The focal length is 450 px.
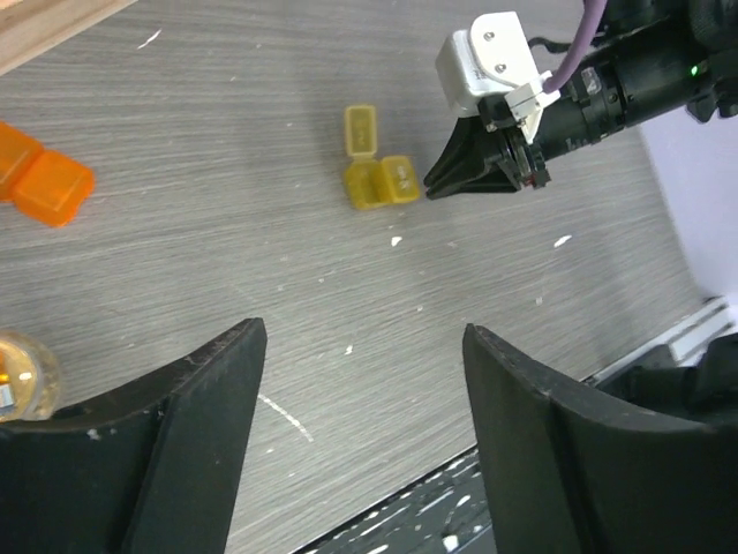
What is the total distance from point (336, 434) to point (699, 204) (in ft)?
2.225

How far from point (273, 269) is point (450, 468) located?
0.219 meters

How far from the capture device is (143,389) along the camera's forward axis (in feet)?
0.284

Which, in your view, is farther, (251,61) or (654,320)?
(654,320)

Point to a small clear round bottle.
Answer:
(23, 375)

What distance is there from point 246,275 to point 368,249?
0.351 feet

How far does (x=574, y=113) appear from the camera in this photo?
0.966 feet

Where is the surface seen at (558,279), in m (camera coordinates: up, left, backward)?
(-0.001, -0.211, -0.502)

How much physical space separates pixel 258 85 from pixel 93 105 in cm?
12.1

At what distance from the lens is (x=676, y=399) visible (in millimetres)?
461

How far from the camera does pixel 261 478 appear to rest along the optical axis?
0.976 feet

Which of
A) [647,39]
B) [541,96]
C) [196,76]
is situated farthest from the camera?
[196,76]

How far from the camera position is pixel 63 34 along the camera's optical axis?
28.9 centimetres

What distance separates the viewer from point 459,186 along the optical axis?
36.8cm

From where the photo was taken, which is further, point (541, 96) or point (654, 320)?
point (654, 320)

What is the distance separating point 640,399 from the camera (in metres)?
0.493

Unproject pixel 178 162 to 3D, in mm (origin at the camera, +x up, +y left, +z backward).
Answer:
(82, 134, -314)

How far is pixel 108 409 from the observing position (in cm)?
7.4
